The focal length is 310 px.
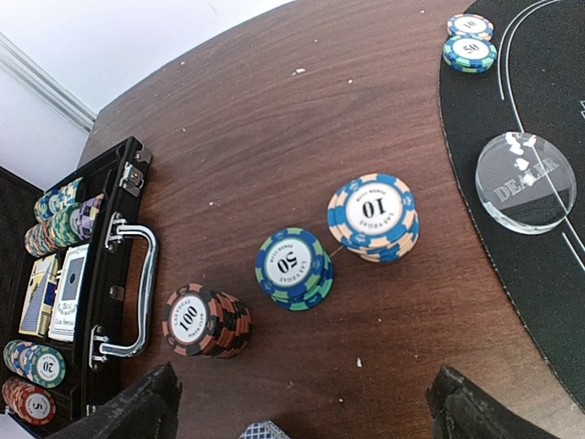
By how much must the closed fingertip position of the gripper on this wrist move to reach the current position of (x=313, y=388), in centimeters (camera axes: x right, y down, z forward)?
(0.5, 3.0, 5.2)

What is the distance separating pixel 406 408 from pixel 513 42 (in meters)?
0.272

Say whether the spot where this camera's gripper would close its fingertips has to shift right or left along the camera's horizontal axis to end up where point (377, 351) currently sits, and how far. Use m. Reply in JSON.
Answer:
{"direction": "right", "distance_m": 0.037}

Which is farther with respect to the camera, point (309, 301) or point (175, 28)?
point (175, 28)

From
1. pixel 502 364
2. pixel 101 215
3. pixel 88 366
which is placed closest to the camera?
pixel 502 364

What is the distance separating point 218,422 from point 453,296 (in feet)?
0.495

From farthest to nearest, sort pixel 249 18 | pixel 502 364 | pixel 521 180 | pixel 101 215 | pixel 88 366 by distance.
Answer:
pixel 249 18 → pixel 101 215 → pixel 88 366 → pixel 521 180 → pixel 502 364

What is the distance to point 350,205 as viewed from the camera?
15.3 centimetres

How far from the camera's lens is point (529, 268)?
124mm

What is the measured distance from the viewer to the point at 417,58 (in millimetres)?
208

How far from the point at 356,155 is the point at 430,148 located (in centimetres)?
4.7

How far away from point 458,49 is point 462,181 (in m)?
0.111

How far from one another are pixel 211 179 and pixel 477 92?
209mm

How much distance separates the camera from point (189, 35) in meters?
0.361

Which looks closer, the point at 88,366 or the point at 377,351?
the point at 377,351

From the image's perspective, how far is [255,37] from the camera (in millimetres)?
315

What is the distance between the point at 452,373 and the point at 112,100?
1.925ft

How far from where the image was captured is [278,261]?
16.7cm

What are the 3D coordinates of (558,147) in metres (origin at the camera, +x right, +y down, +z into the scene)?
(0.157, -0.049, 0.138)

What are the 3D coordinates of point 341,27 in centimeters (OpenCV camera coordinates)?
(4.0, -19.9, 26.1)

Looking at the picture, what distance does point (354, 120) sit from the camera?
0.673 ft

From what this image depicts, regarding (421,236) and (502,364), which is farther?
(421,236)

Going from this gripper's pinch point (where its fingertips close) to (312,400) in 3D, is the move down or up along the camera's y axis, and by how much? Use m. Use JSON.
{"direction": "down", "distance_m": 0.036}

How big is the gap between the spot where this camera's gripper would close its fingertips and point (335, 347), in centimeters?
6.0

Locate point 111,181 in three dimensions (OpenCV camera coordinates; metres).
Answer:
(-0.169, -0.042, 0.236)

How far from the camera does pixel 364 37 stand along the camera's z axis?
0.793 feet

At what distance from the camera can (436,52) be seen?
0.669ft
